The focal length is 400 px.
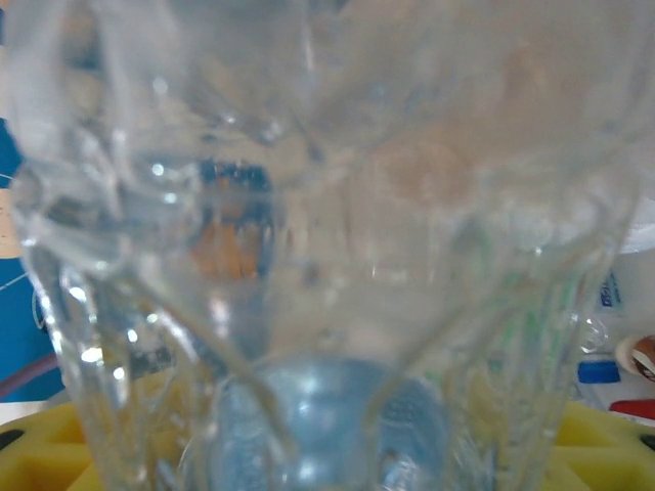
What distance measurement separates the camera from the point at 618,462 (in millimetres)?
58

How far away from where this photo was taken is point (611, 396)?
1.174 ft

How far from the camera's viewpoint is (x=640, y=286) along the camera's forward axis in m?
0.363

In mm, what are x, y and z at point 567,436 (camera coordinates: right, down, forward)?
(43, 34, 71)

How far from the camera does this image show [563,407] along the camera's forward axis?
72mm

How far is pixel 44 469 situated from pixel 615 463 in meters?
0.084

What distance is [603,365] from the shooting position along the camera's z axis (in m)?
0.352

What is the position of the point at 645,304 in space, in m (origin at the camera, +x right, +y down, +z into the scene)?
(0.288, 0.053, 0.359)

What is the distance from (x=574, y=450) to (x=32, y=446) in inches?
3.19

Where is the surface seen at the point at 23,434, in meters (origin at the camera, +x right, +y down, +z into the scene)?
(-0.048, 0.030, 0.063)

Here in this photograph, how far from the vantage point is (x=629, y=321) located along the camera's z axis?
364 millimetres

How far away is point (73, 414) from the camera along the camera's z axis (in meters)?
0.070

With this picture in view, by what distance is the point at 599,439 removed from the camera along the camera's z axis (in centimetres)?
6.3

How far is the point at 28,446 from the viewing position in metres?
0.060
